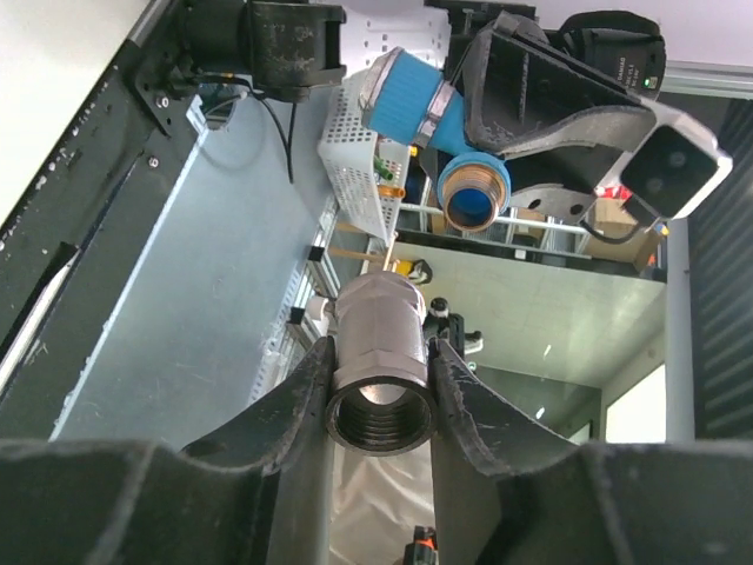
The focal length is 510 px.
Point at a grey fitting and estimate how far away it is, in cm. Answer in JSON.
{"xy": [380, 365], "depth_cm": 11.2}
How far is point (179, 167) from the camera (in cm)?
49.4
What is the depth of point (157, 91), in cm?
43.9
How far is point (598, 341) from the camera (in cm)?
474.8
